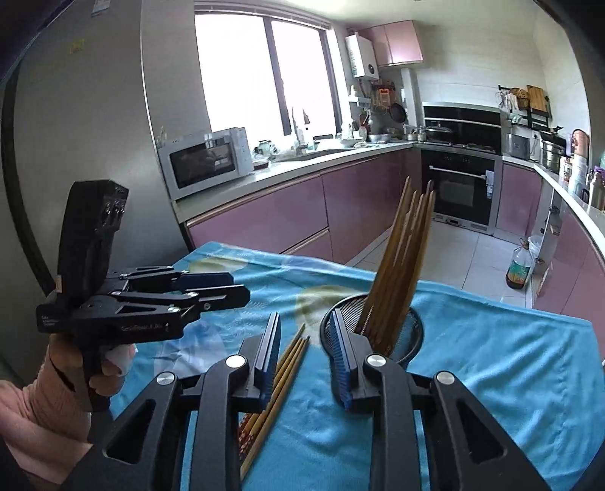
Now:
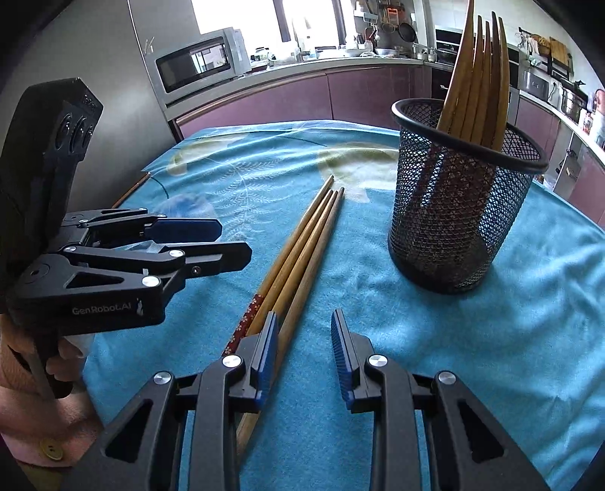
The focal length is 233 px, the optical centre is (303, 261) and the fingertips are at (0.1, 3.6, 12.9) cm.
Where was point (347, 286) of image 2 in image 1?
[302, 406]
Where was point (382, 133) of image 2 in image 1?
[347, 275]
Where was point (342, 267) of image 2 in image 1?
[300, 394]
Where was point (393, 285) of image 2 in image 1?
[328, 407]
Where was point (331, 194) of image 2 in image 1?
[300, 342]
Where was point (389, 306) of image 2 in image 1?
[324, 418]
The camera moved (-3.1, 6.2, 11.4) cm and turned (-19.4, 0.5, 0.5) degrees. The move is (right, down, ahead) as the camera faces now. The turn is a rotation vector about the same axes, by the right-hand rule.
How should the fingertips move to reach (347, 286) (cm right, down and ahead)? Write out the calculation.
Match in image 1: (302, 406)
Lens distortion: noticeable, but triangulation still works here
Corrected for the turn = (302, 406) rotated by (19.4, -0.5, -0.5) degrees = (301, 313)
Parallax in x = 301 - 347 = -46 px
Pixels from centre = 301 - 303 = -2 px
Depth = (focal length · move right - pixels from centre · move ahead) / parallax = (233 · (-3.1) - (-2) · 11.4) / (-46) = (-722.3 - (-22.8)) / (-46) = -699.5 / (-46) = 15.2 cm
Right of the camera = (x - centre x) · depth / focal length = (347 - 303) · 15.2 / 233 = 2.9 cm
Down from the camera = (y - centre y) · depth / focal length = (286 - 261) · 15.2 / 233 = 1.6 cm
Offset = (right, down, depth) - fingertips = (2.9, 1.6, 15.2) - (0.1, 3.6, 12.9) = (2.8, -2.0, 2.3) cm
Between the fingers? no
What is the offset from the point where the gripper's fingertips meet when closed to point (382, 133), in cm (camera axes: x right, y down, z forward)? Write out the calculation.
Match in image 1: (347, 275)
Lens distortion: too large to triangulate
Depth by eye ≈ 26.1 cm
Right of the camera ≈ 10.5 cm
Down from the camera ≈ -17.0 cm
Offset = (right, down, depth) - fingertips = (10.5, -17.0, 26.1) - (0.1, 3.6, 12.9) = (10.4, -20.6, 13.2) cm
Between the fingers? no
